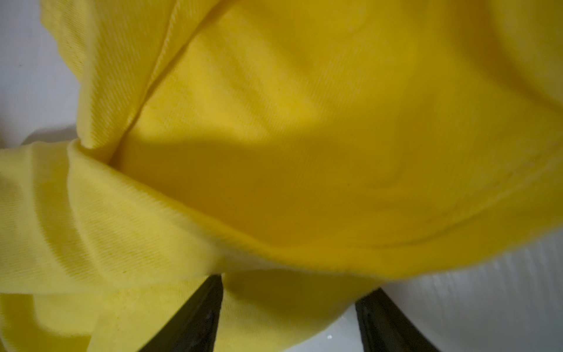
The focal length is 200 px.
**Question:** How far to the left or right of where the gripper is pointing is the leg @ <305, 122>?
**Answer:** Right by 0.009 meters.

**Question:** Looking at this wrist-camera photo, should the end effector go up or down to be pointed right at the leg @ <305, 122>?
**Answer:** Up.

